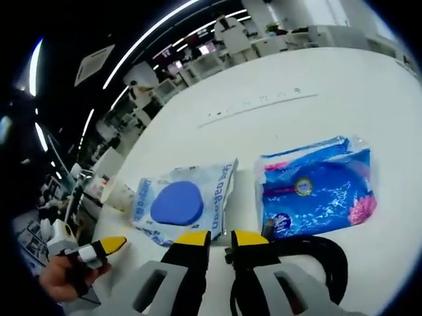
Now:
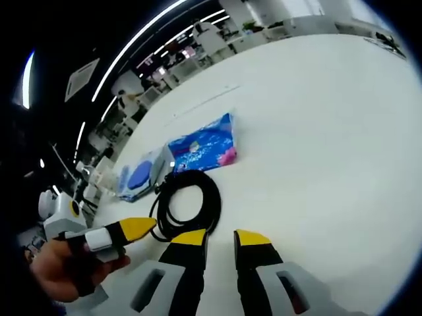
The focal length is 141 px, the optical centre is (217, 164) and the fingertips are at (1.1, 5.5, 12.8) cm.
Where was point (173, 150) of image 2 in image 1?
[268, 188]
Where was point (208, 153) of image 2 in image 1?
[328, 203]
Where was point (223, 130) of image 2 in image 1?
[352, 170]
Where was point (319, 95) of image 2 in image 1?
out of view
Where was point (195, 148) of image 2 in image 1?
[305, 189]
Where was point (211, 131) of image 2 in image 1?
[331, 166]
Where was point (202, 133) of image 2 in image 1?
[316, 167]
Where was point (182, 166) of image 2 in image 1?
[284, 219]
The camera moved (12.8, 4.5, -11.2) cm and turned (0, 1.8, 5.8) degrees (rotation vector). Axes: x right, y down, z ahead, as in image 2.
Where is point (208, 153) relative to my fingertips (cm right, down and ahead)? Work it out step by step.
Match in image 1: (328, 203)
Lens distortion: too large to triangulate
Estimated depth ≈ 22.0 cm
Right of the camera = (x − centre x) × depth ÷ focal length = (208 − 217) × 22.0 ÷ 141 = -1.4 cm
Down from the camera = (y − centre y) × depth ÷ focal length = (153 − 164) × 22.0 ÷ 141 = -1.7 cm
From the fingertips = (right, down, depth) − fingertips = (-1.4, -1.7, 22.0) − (1.1, 5.5, 12.8) = (-2.5, -7.2, 9.2) cm
Would the fingertips close on that exact spot? no
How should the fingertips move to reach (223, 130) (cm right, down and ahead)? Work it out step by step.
Match in image 1: (352, 170)
Lens distortion: too large to triangulate
Estimated depth ≈ 21.4 cm
Right of the camera ≈ 1.0 cm
Down from the camera ≈ -5.3 cm
From the fingertips = (right, down, depth) − fingertips = (1.0, -5.3, 21.4) − (1.1, 5.5, 12.8) = (-0.1, -10.8, 8.6) cm
Would the fingertips close on that exact spot? no
